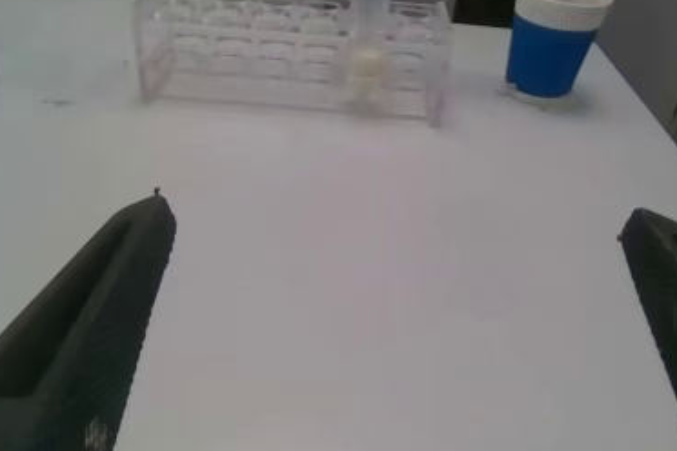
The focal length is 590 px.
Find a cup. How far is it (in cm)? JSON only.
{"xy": [561, 4], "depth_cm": 45.2}
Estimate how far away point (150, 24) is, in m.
0.445
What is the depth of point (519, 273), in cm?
34.5
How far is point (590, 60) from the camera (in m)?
0.599
